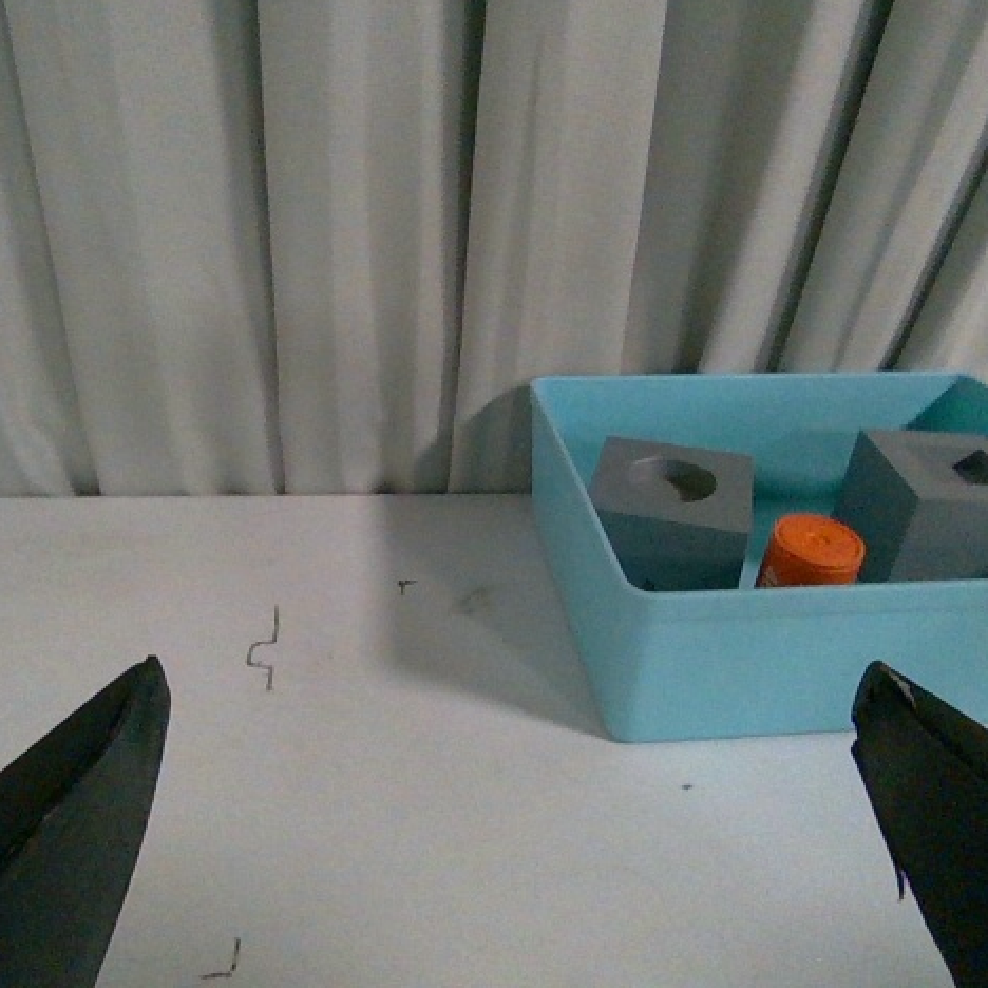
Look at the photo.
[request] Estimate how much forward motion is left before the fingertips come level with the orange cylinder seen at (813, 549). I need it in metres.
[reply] 0.284
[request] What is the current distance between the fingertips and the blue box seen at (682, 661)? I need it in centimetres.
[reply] 31.6
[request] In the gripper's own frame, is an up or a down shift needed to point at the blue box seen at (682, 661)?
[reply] down
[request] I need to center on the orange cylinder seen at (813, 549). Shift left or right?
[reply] right
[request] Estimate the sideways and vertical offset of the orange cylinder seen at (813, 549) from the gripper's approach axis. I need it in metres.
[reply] 0.197 to the right / 0.173 down
